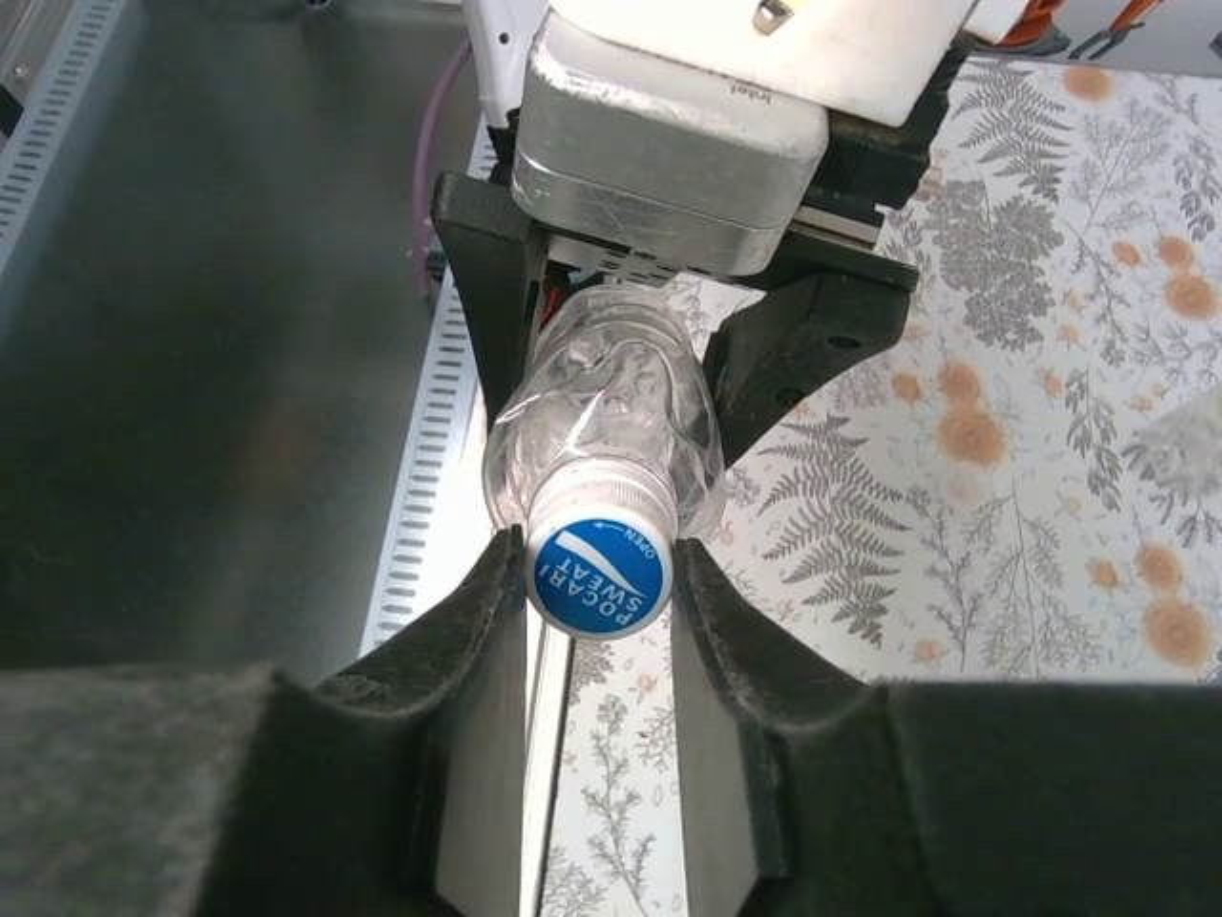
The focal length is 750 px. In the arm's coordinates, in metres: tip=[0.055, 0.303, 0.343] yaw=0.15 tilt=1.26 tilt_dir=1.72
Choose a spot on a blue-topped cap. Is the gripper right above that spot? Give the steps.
Blue-topped cap: at (596, 572)
Where the gripper would land: (605, 552)
Gap right in the image ~ -0.002 m
Gap up in the image ~ -0.006 m
Image right, in the arm's axes = (cos(yaw), sin(yaw)) = (cos(0.15), sin(0.15)) = (0.989, 0.149)
Image up, in the arm's axes = (-sin(yaw), cos(yaw)) = (-0.149, 0.989)
Move = gap right * image right + gap up * image up = -0.002 * (0.989, 0.149) + (-0.006) * (-0.149, 0.989) = (-0.001, -0.006) m
New position = tip + move = (0.055, 0.303) + (-0.001, -0.006) = (0.054, 0.297) m
Length of the move = sqrt((-0.001)**2 + (-0.006)**2) = 0.006 m
Lined up (within 0.02 m)? 0.006 < 0.02, so yes
